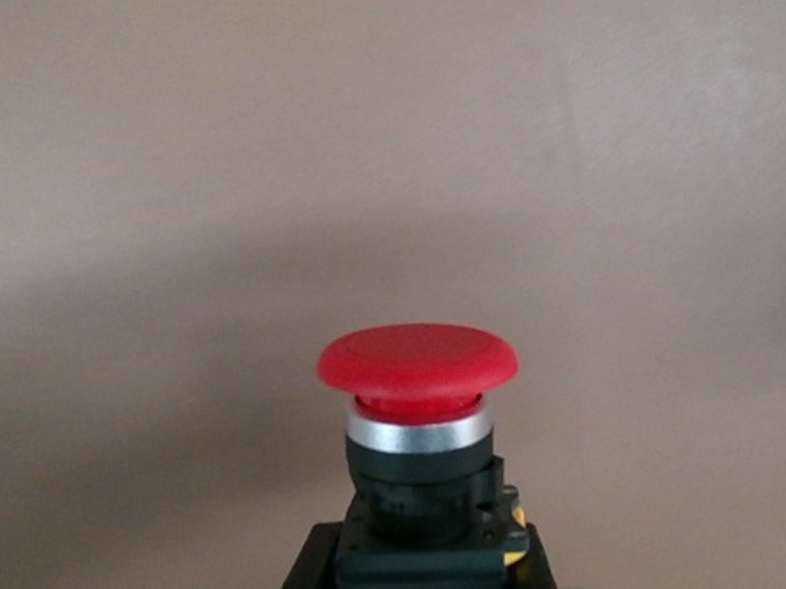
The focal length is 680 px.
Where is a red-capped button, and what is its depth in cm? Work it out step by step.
Location: (414, 373)
Opposite edges: (319, 373), (514, 373)
Apparent size = 514 - 319 = 195 px
True size: about 3.8 cm
Depth = focal length * true size / apparent size = 680 * 3.8 / 195 = 13.3 cm
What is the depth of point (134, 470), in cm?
33.5
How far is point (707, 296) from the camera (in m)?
0.33
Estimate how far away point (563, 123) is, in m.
0.31
